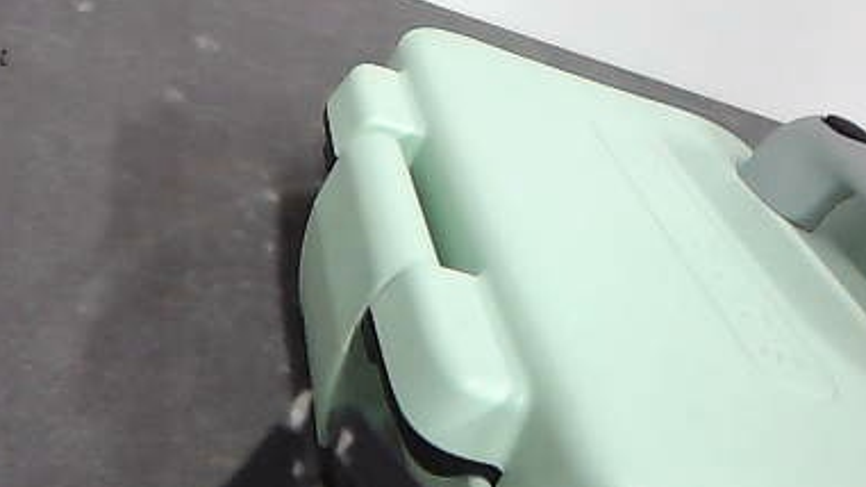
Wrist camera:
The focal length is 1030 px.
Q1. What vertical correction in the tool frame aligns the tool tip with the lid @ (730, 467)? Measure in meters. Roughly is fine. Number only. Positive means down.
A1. 0.07

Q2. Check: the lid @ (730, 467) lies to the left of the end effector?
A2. no

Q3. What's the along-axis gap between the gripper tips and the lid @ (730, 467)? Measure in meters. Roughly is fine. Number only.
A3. 0.09

